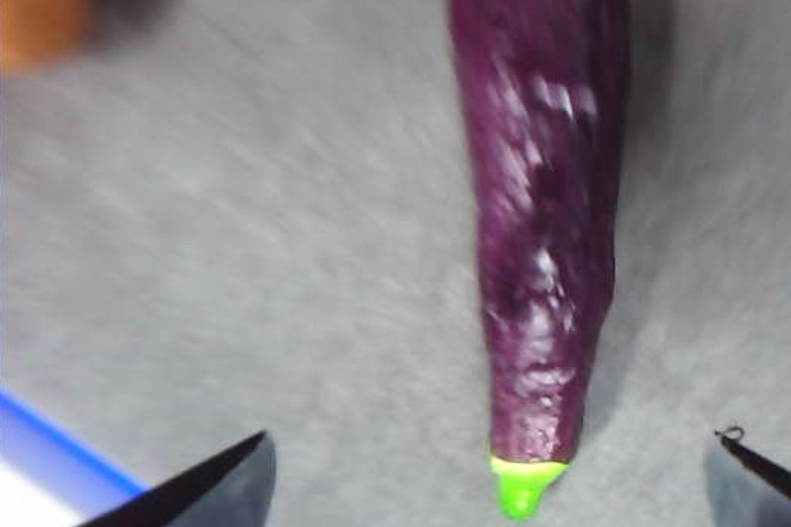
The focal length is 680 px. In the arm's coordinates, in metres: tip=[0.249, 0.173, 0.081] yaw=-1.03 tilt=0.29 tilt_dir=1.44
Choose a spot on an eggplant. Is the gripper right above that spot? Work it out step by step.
Eggplant: at (539, 20)
Spot straight below the gripper: (531, 387)
Error right in the picture ~ 0.002 m
Error up in the picture ~ 0.085 m
Picture right, in the arm's axes = (cos(yaw), sin(yaw)) = (cos(-1.03), sin(-1.03)) = (0.515, -0.857)
Picture up, in the arm's axes = (-sin(yaw), cos(yaw)) = (0.857, 0.515)
Move = error right * picture right + error up * picture up = 0.002 * (0.515, -0.857) + 0.085 * (0.857, 0.515) = (0.074, 0.042) m
Goal = tip + move = (0.249, 0.173) + (0.074, 0.042) = (0.323, 0.215) m
Distance to move = sqrt(0.074**2 + 0.042**2) = 0.085 m
Lined up (within 0.02 m)? 0.085 >= 0.02, so no
